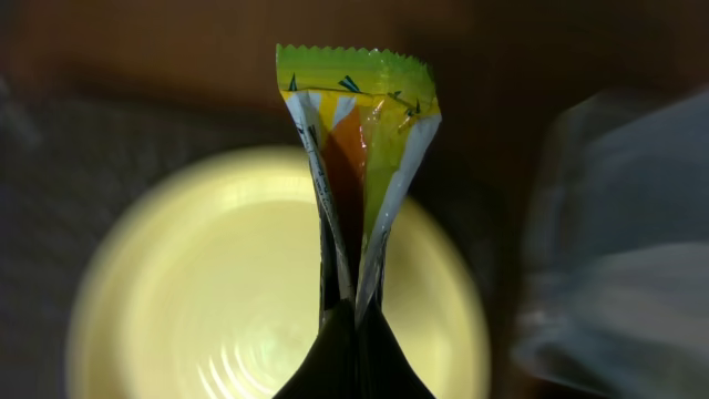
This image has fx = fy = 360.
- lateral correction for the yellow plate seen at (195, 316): left
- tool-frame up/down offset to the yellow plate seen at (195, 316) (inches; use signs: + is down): 2.5
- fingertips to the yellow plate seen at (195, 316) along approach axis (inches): 2.9
